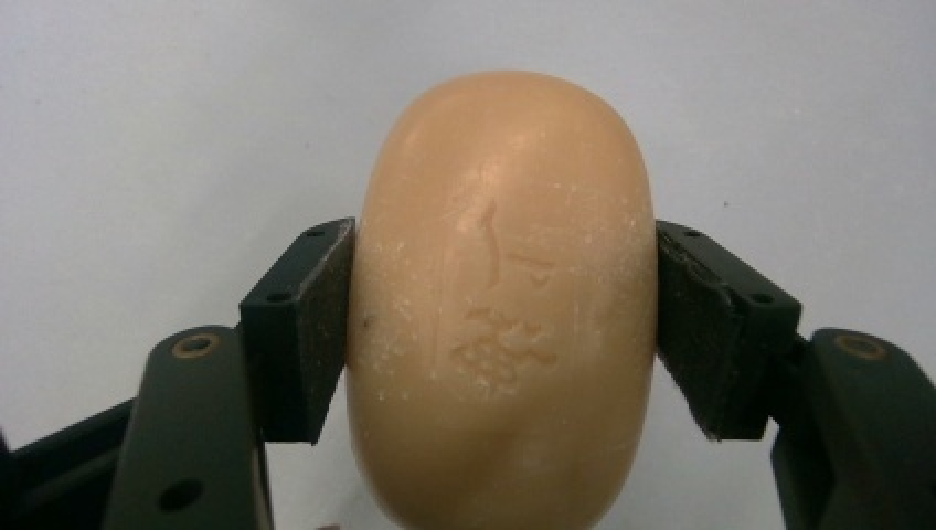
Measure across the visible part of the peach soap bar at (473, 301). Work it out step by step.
Actual size ≈ 5.3 cm
Opposite edges: (352, 301), (654, 301)
Size in pixels = 654 - 352 = 302 px
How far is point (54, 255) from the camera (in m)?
0.16
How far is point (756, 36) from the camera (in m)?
0.17
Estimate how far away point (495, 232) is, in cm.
7.6
